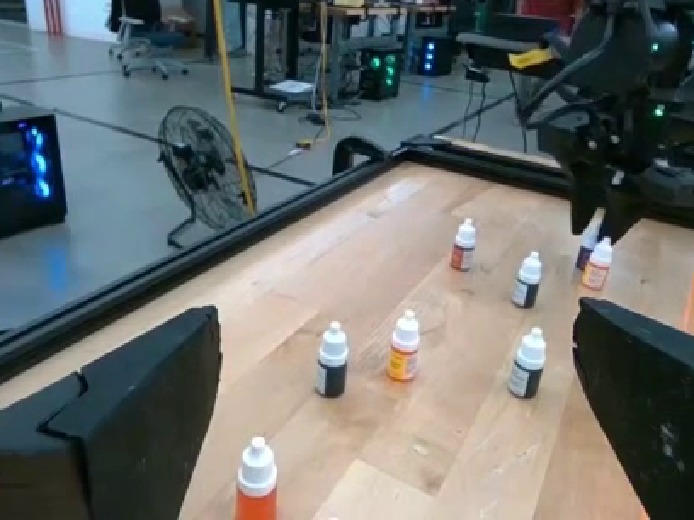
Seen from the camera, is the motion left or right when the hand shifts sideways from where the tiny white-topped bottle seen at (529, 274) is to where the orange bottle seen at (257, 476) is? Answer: Left.
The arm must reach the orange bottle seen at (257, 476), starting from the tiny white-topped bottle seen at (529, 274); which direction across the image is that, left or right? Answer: Left.
